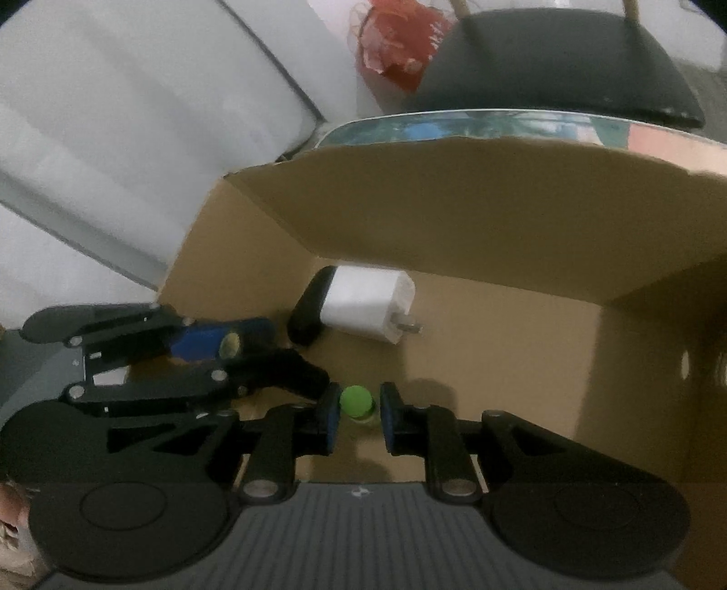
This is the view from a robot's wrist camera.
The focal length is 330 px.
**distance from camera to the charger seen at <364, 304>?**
20.0 centimeters.

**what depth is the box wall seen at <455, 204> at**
13.9 centimeters.

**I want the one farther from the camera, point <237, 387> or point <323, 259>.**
Point <323, 259>.

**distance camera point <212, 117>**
87.0 centimeters.

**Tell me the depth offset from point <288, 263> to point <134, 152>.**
49.0 centimeters.

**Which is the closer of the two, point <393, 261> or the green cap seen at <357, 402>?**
The green cap seen at <357, 402>.

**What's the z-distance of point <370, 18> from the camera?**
68.1 centimeters.

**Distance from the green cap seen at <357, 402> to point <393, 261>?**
11.4 centimeters.

